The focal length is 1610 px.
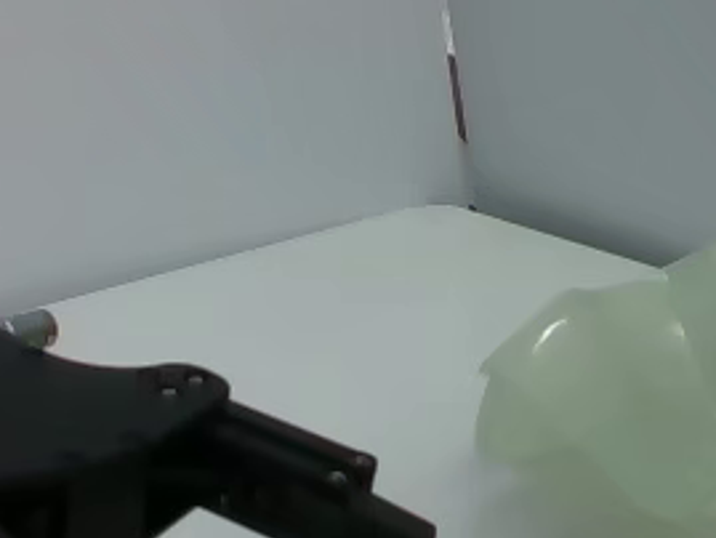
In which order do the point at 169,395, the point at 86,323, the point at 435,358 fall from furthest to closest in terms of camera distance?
1. the point at 86,323
2. the point at 435,358
3. the point at 169,395

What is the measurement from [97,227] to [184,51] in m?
0.107

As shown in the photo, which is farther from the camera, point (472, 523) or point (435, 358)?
point (435, 358)

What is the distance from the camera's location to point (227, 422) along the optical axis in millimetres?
326

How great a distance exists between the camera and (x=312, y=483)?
31.8 centimetres

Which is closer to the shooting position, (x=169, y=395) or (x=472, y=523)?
(x=169, y=395)

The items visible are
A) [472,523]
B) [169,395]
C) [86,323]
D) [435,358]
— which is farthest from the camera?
[86,323]

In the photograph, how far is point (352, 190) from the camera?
0.942 metres

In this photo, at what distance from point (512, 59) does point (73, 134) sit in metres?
0.239

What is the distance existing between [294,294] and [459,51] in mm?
199

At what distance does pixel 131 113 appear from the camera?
0.877 metres

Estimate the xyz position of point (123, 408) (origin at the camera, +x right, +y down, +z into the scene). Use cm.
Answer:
(-4.5, 2.7, 31.2)

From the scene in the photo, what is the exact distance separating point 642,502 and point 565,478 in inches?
1.57

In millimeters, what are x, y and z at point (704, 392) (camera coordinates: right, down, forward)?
(122, 44, 562)

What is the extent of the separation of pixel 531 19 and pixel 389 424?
0.299 meters

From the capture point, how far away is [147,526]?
1.036 feet

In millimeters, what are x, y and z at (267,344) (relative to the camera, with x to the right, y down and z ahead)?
(-42, 35, 751)

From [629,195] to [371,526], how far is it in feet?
1.693

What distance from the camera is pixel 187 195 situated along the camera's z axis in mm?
901

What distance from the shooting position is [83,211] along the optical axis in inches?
34.64

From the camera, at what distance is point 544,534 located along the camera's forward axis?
0.518 m

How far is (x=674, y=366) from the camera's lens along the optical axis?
0.559 metres
